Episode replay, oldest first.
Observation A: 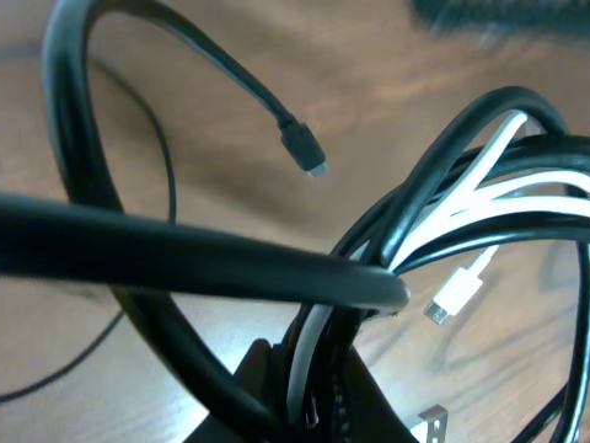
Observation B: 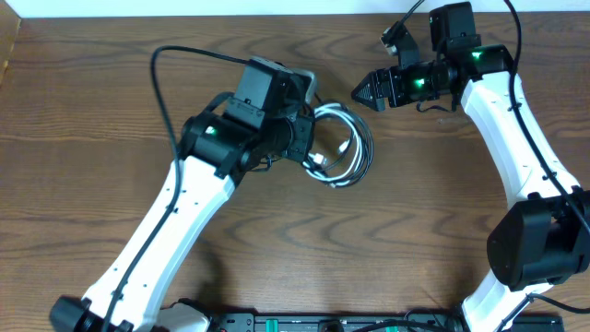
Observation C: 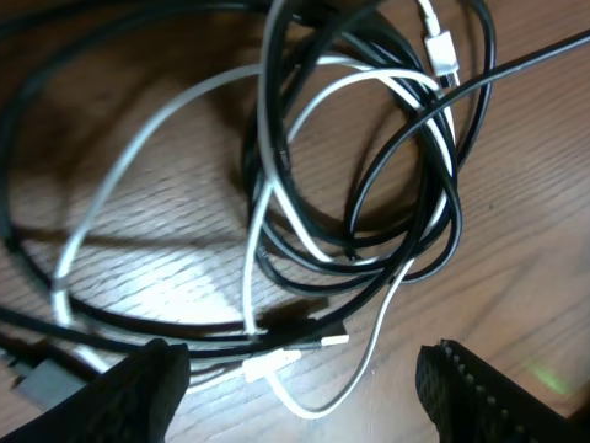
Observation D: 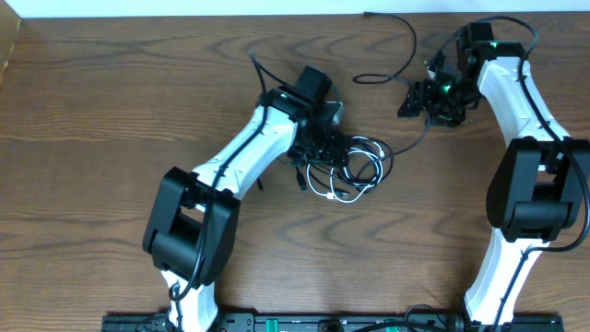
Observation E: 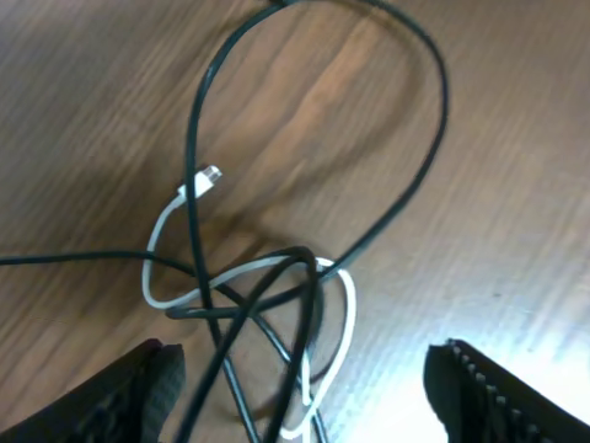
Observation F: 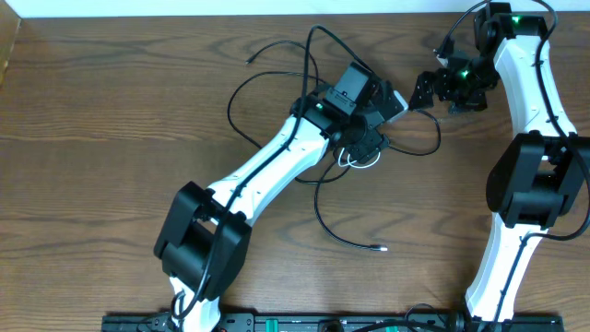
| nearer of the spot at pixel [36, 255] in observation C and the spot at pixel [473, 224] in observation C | the spot at pixel [36, 255] in observation C |
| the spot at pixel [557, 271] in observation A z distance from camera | 391 millimeters |
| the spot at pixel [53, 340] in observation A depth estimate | 290 millimeters |
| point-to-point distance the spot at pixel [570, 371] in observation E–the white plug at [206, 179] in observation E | 227 millimeters |
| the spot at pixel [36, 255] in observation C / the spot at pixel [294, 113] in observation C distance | 102 millimeters |
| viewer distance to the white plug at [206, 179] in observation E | 228 millimeters |
